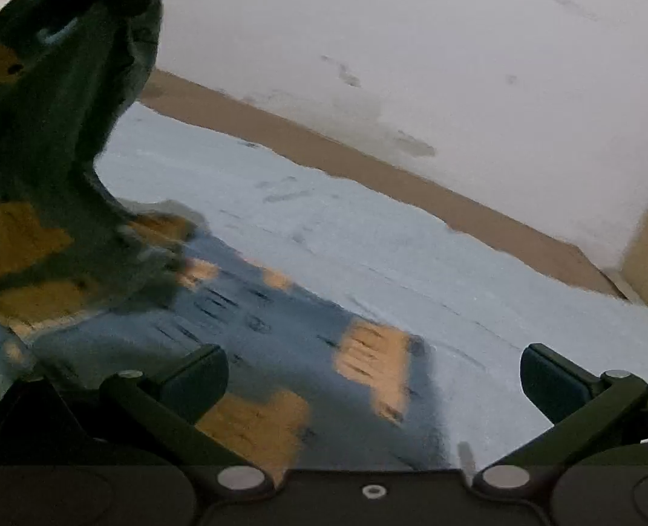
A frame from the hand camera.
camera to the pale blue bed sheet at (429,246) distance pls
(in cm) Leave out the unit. 52.5
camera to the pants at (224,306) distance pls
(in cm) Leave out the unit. 27.2
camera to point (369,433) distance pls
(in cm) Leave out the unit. 21.2
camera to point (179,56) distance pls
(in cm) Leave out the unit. 157.5
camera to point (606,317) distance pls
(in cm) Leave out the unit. 51.6
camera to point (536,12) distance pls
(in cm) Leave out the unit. 116.1
